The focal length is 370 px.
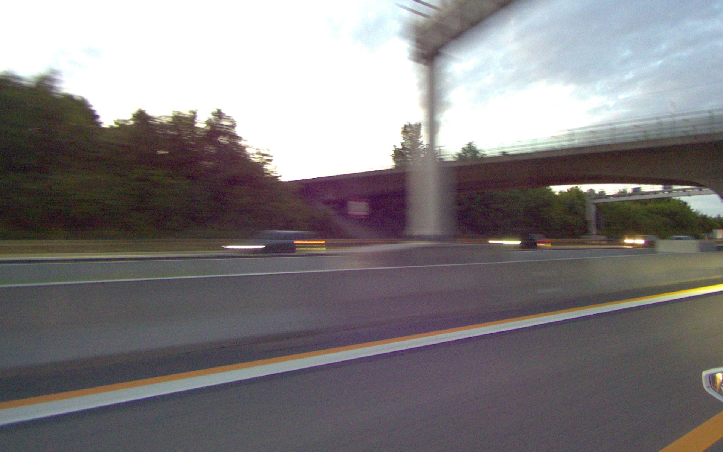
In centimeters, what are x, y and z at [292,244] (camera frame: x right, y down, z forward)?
(-424, 91, 2192)

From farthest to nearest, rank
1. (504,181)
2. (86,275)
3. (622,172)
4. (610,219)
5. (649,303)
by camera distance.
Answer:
(610,219) → (504,181) → (622,172) → (86,275) → (649,303)

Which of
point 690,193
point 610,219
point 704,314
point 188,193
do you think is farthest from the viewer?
point 610,219

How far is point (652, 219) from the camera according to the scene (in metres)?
66.0

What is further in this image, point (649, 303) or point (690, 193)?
point (690, 193)

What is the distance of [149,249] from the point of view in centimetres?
2725

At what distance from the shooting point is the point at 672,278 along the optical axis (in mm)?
10686

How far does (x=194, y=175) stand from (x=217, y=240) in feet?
31.3

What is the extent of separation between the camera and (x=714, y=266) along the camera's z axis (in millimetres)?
12586

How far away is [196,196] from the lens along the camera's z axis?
31878mm

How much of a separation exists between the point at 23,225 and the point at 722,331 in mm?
36138

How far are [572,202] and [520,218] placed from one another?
1554cm

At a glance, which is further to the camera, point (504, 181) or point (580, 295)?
point (504, 181)

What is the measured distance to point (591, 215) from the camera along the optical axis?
179 ft

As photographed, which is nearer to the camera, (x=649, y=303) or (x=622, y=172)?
(x=649, y=303)

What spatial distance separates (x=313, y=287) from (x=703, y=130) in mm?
28530

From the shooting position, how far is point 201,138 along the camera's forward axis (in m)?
36.3

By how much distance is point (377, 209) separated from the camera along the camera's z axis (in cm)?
4675

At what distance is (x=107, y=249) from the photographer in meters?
26.2

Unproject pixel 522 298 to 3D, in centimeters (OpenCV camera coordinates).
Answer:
(316, 134, 741)

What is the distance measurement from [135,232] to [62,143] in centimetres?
949

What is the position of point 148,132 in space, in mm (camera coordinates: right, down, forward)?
(-19345, -8334, 33279)

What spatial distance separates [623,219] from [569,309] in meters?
68.0
